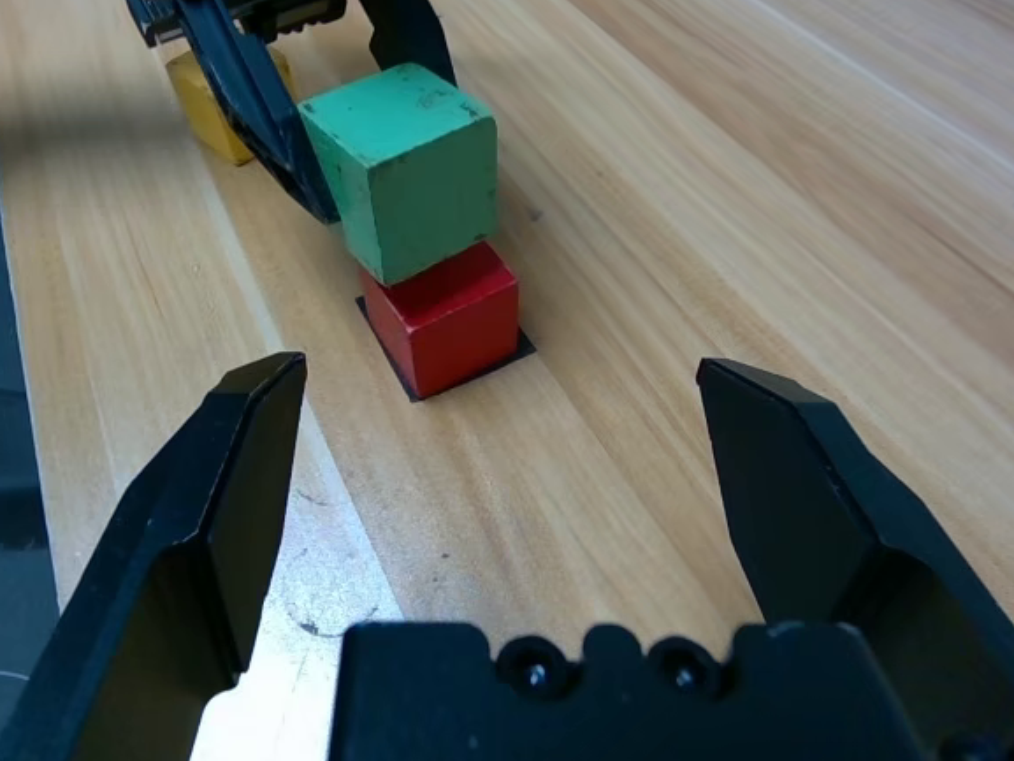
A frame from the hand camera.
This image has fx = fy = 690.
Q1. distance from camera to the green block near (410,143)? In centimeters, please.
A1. 17.4 cm

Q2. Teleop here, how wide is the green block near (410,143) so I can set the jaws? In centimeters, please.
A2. 4.8 cm

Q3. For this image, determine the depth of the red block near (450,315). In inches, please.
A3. 8.4 in

